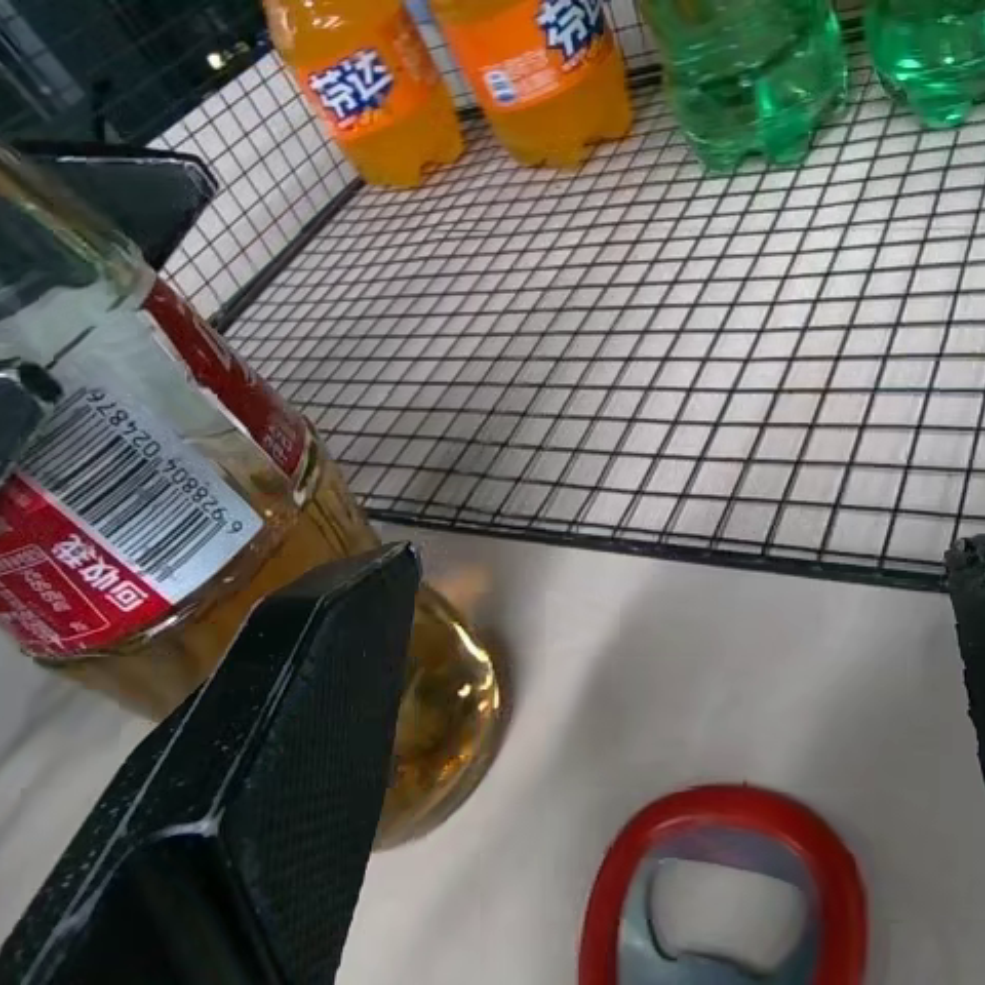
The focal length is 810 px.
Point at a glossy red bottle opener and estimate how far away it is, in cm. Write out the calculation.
Pixel: (750, 830)
Endpoints: (594, 885), (860, 885)
Size in pixels = 860 - 594 = 266 px
Physical size ~ 4.5 cm
Depth = focal length * physical size / size in pixels = 810 * 4.5 / 266 = 13.7 cm
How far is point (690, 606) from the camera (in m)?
0.177
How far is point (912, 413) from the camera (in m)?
0.191
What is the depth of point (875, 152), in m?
0.272
